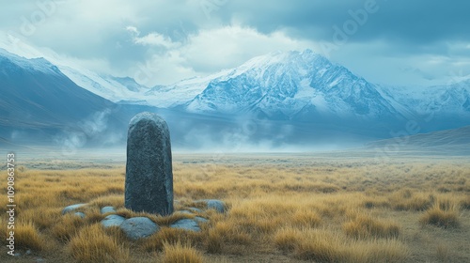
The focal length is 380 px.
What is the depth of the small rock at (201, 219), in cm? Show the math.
Endpoints: (194, 218), (207, 221)
Physical size ≈ 34.6 cm
Size in the image = √((207 - 194)² + (221 - 218)²) = 13 px
Depth = focal length × physical size / size in the image = 380 × 34.6 / 13 = 1011.4 cm
